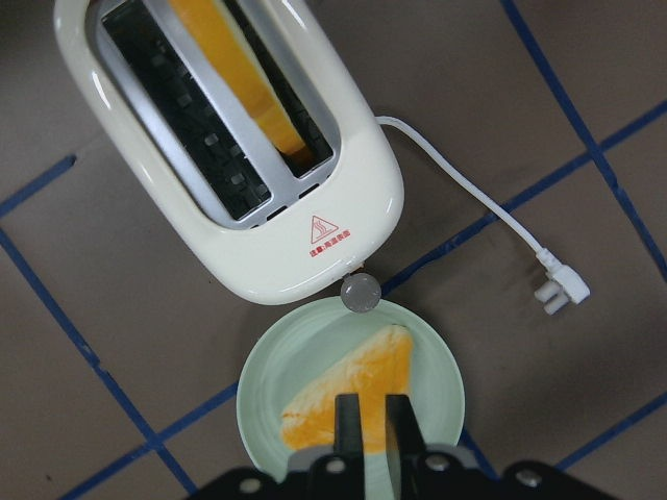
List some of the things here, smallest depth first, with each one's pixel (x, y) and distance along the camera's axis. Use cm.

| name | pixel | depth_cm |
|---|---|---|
| orange bread slice | [215, 30] | 18.7 |
| white toaster | [241, 121] | 26.7 |
| orange bread slice | [378, 367] | 39.5 |
| light green plate | [300, 346] | 42.7 |

